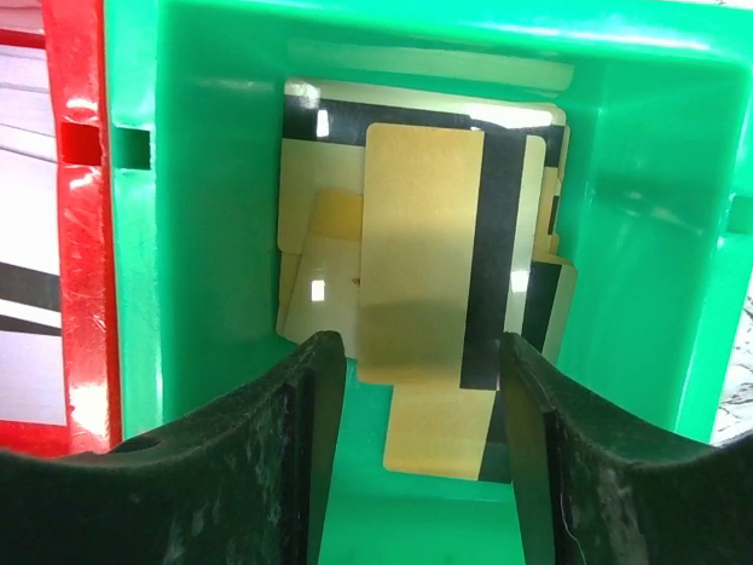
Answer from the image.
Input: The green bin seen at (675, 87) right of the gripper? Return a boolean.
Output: True
